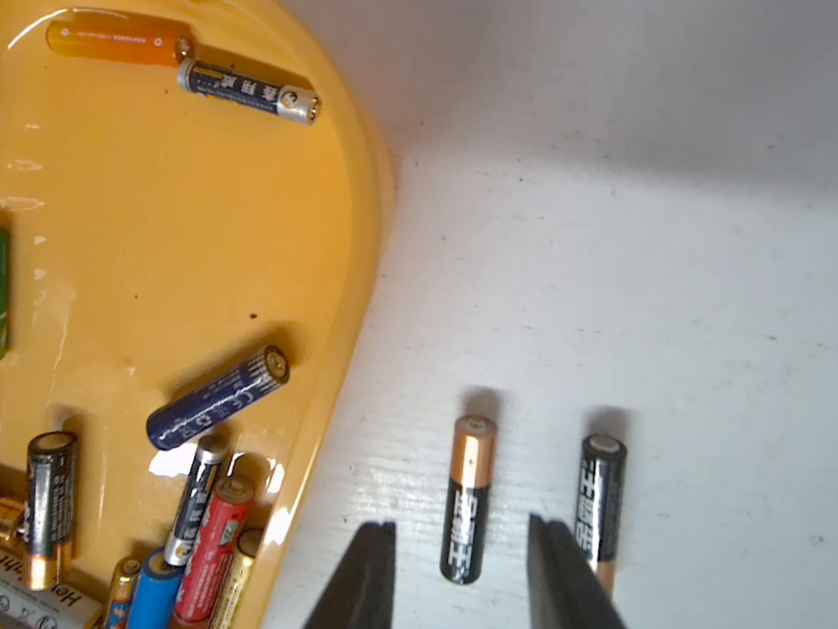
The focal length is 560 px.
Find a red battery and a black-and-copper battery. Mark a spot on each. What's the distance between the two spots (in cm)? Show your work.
Red battery: at (231, 497), depth ≈ 18.4 cm
Black-and-copper battery: at (473, 428), depth ≈ 17.3 cm
Gap across the image ≈ 8.3 cm
Depth gap = 18.4 - 17.3 = 1.1 cm
Straight-line distance = sqrt(gap across the image^2 + depth gap^2) = sqrt(8.3^2 + 1.1^2) = 8.4 cm
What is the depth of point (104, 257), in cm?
18.7
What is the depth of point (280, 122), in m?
0.175
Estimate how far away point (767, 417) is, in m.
0.171
